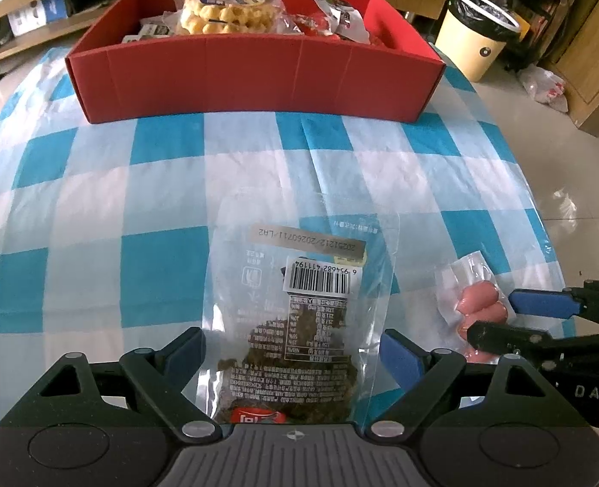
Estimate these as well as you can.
Input: does the sausage pack seen at column 475, row 301 sit closer to the lens than the red box seen at column 253, row 87 does
Reply YES or NO.
Output: YES
Input: Need depth of the black liner seen at column 468, row 13 from the camera. Report lengths in meters.
Output: About 0.672 m
Input: Depth-wise, the surface at column 512, row 305 or the surface at column 401, row 136: which comes first?
Output: The surface at column 512, row 305
Input: When you look at this picture and think about how far things are from the camera, which would you say is nearer, the surface at column 554, row 229 or the surface at column 344, row 355?
Output: The surface at column 344, row 355
Input: quick q: the surface at column 442, row 323 under 0.5 m from the cam? Reply YES or NO.
Output: YES
Input: Could you tell me how far apart the sausage pack seen at column 475, row 301 and the black liner seen at column 468, row 13 really are (meters)?
Output: About 0.964 m
Input: Under 0.2 m from the camera, the surface at column 292, row 391? Reply YES or NO.
Output: YES
